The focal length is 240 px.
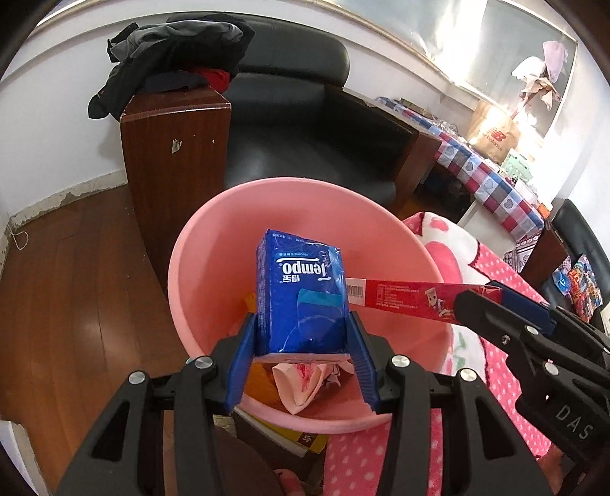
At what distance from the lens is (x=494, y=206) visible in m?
0.919

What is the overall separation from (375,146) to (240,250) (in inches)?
26.57

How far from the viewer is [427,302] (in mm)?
130

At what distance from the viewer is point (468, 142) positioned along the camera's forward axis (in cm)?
115.9

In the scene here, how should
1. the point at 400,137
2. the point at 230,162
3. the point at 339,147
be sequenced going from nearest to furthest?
the point at 230,162 < the point at 400,137 < the point at 339,147

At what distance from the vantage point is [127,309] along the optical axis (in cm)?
55.8

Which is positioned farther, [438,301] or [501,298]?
[438,301]

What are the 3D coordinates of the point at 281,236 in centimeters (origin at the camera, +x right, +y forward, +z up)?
(-1.3, 13.5, 1.3)

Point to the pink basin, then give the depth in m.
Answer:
(214,237), 0.188 m

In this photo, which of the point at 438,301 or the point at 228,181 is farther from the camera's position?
the point at 228,181

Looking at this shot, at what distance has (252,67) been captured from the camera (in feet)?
2.049

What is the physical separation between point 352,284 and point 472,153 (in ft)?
4.215

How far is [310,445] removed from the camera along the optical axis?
260mm

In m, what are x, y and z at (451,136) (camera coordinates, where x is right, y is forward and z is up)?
(0.879, 1.049, 0.730)

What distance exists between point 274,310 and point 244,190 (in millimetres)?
131

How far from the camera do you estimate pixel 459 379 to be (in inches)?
2.47

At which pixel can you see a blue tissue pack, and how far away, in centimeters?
[301,294], 11.9 centimeters

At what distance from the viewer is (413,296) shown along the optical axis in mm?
140

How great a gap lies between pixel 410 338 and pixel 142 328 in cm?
67.6
